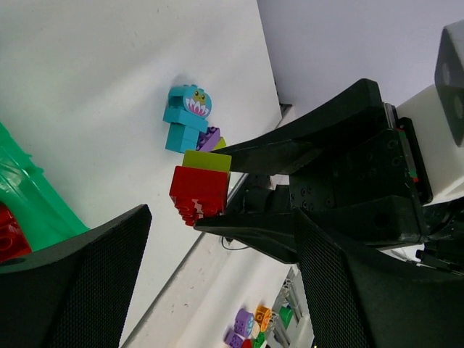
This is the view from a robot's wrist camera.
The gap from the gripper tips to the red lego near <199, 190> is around 23 mm.
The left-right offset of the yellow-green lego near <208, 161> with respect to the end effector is 10 mm left.
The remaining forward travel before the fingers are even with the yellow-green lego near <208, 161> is 45 mm.
